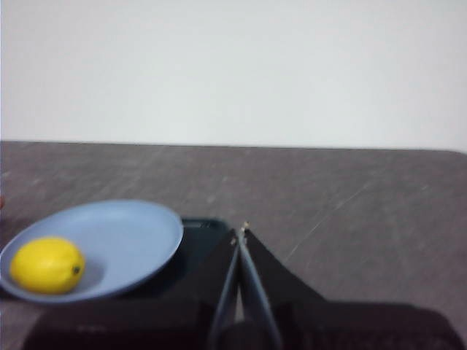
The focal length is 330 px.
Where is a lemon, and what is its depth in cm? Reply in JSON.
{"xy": [47, 266], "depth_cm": 31.5}
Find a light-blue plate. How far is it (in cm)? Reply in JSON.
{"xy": [127, 238], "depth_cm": 43.1}
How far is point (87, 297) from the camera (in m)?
0.310
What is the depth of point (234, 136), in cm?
80.0
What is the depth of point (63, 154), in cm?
73.6
